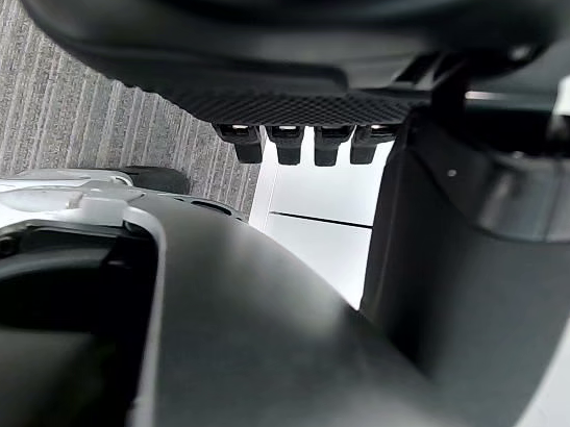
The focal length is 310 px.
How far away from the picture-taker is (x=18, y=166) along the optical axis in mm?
502

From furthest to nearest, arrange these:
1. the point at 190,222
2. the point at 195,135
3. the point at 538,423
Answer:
the point at 195,135, the point at 538,423, the point at 190,222

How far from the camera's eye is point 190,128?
0.60 meters

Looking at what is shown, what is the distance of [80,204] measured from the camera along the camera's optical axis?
0.372ft

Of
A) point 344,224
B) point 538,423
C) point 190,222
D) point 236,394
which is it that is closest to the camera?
point 236,394

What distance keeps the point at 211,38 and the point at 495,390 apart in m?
0.07

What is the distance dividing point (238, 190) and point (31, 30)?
39.7 centimetres

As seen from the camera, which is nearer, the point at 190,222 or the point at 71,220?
the point at 190,222

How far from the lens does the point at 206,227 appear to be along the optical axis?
0.08m

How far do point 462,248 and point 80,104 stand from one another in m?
0.62

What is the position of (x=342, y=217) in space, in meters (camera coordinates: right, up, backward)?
(0.071, -0.005, -0.370)

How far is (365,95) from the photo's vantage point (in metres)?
0.06

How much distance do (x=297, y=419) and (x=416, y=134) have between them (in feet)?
0.17

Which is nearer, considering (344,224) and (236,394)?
(236,394)

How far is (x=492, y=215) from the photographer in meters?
0.05

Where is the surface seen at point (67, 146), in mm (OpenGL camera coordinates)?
(-345, 107, -526)

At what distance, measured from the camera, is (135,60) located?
55mm

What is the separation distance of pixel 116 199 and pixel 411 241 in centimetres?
9.9

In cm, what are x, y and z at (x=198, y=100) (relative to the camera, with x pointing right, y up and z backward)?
(-2.0, 2.6, -7.4)

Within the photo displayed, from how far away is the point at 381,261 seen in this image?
6.3cm

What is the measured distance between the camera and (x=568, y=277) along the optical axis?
0.05 m

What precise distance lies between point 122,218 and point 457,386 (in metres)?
0.10

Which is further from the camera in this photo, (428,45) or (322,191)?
(322,191)
